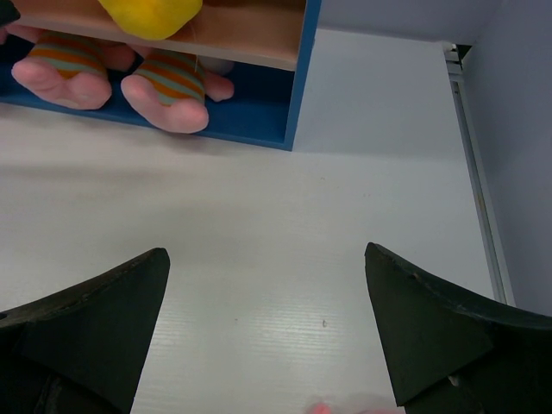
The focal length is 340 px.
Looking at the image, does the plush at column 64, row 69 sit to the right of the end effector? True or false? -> false
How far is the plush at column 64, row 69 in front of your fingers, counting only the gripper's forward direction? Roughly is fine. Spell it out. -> twenty-eight centimetres
